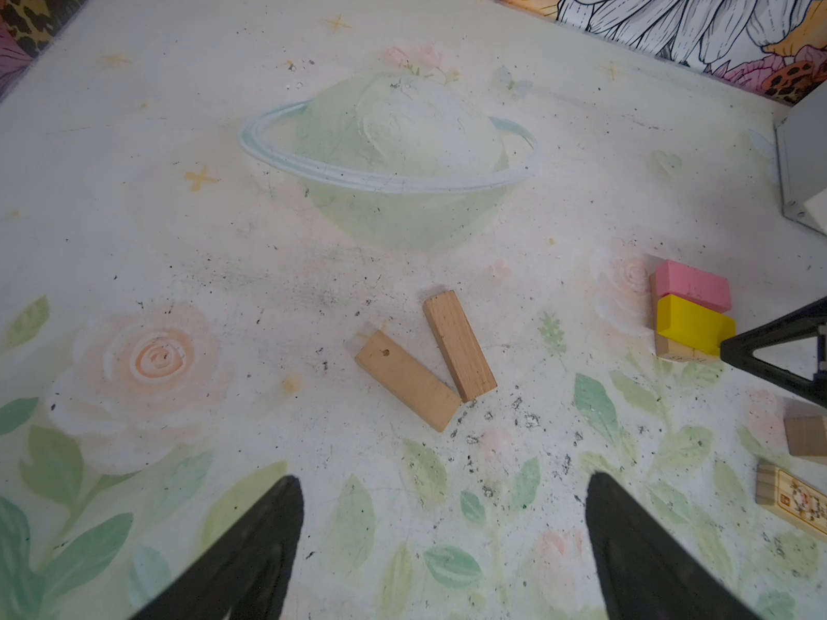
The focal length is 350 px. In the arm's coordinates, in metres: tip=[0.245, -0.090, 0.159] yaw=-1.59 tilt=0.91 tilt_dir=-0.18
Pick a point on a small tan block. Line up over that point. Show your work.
Small tan block: at (385, 360)
Spot straight below the gripper: (397, 481)
Offset right in the picture ≈ -0.013 m
Offset up in the picture ≈ 0.070 m
Picture right, in the arm's axes = (cos(yaw), sin(yaw)) = (cos(-1.59), sin(-1.59)) = (-0.019, -1.000)
Picture up, in the arm's axes = (-sin(yaw), cos(yaw)) = (1.000, -0.019)
Move = offset right × picture right + offset up × picture up = -0.013 × (-0.019, -1.000) + 0.070 × (1.000, -0.019) = (0.070, 0.012) m
Goal = tip + move = (0.245, -0.090) + (0.070, 0.012) = (0.315, -0.078) m
Distance to move = √(0.070² + 0.012²) = 0.071 m
Lined up before the move (within 0.02 m)? 0.071 ≥ 0.02, so no
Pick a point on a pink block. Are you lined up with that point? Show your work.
Pink block: at (682, 280)
Spot straight below the gripper: (397, 481)
Offset right in the picture ≈ 0.231 m
Offset up in the picture ≈ 0.141 m
Picture right, in the arm's axes = (cos(yaw), sin(yaw)) = (cos(-1.59), sin(-1.59)) = (-0.019, -1.000)
Picture up, in the arm's axes = (-sin(yaw), cos(yaw)) = (1.000, -0.019)
Move = offset right × picture right + offset up × picture up = 0.231 × (-0.019, -1.000) + 0.141 × (1.000, -0.019) = (0.137, -0.234) m
Goal = tip + move = (0.245, -0.090) + (0.137, -0.234) = (0.382, -0.324) m
Distance to move = √(0.137² + (-0.234)²) = 0.271 m
Lined up (within 0.02 m)? 0.271 ≥ 0.02, so no
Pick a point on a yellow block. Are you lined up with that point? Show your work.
Yellow block: at (688, 324)
Spot straight below the gripper: (397, 481)
Offset right in the picture ≈ 0.226 m
Offset up in the picture ≈ 0.104 m
Picture right, in the arm's axes = (cos(yaw), sin(yaw)) = (cos(-1.59), sin(-1.59)) = (-0.019, -1.000)
Picture up, in the arm's axes = (-sin(yaw), cos(yaw)) = (1.000, -0.019)
Move = offset right × picture right + offset up × picture up = 0.226 × (-0.019, -1.000) + 0.104 × (1.000, -0.019) = (0.100, -0.228) m
Goal = tip + move = (0.245, -0.090) + (0.100, -0.228) = (0.345, -0.318) m
Distance to move = √(0.100² + (-0.228)²) = 0.249 m
Lined up (within 0.02 m)? 0.249 ≥ 0.02, so no
